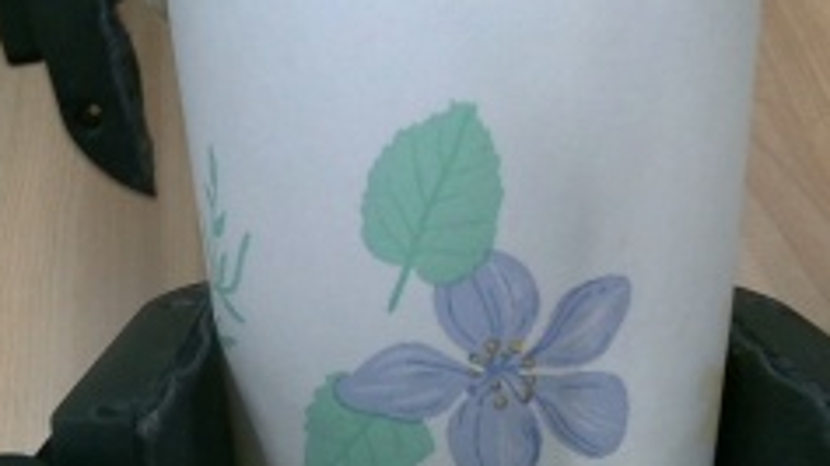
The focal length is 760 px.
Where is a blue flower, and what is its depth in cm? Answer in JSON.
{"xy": [516, 387], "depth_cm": 6.7}
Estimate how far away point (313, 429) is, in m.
0.07
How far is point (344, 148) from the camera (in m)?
0.06
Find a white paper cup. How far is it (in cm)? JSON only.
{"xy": [464, 40], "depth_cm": 5.9}
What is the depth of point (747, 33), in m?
0.07
